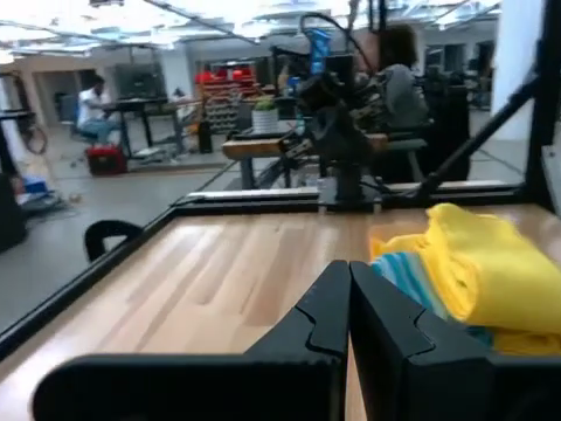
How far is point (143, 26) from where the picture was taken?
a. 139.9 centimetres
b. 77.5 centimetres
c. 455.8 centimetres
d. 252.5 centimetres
c. 455.8 centimetres
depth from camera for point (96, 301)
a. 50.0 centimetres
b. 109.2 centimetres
a. 50.0 centimetres
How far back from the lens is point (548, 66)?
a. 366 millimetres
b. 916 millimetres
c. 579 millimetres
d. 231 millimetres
c. 579 millimetres
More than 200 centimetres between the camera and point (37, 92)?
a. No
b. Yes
b. Yes
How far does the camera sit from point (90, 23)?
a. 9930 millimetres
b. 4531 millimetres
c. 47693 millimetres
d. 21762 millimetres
b. 4531 millimetres
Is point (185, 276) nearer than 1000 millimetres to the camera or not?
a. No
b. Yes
b. Yes
